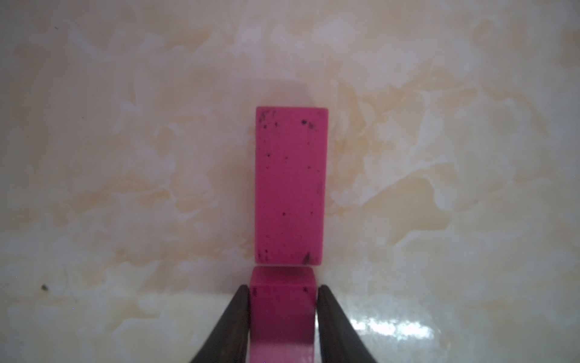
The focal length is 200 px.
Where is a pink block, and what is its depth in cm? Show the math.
Location: (291, 129)
Edges: (256, 185), (324, 186)
Size in the image = √((324 − 256)² + (186 − 185)²) = 68 px
True size ≈ 2.7 cm
Depth = focal length × true size / size in the image = 200 × 2.7 / 68 = 7.9 cm
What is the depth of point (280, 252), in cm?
8.1
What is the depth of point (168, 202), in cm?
9.6
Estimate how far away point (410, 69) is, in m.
0.090
